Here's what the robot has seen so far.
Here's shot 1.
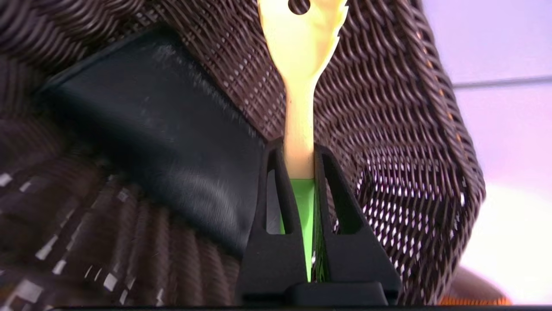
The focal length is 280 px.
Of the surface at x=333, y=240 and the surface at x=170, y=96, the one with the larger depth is the surface at x=170, y=96.
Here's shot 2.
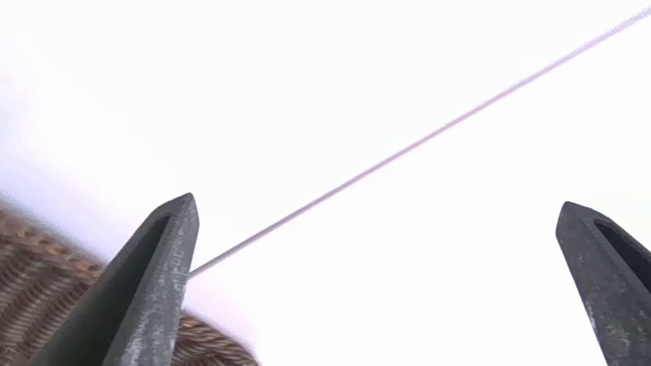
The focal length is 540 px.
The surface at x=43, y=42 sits 26.9 cm from the camera.
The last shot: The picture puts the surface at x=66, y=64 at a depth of 27.6 cm.
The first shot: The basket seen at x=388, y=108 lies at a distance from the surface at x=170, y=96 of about 14.8 cm.
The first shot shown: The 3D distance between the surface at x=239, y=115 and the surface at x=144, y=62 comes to 6.9 cm.
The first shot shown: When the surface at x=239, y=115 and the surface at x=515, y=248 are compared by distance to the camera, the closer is the surface at x=239, y=115.
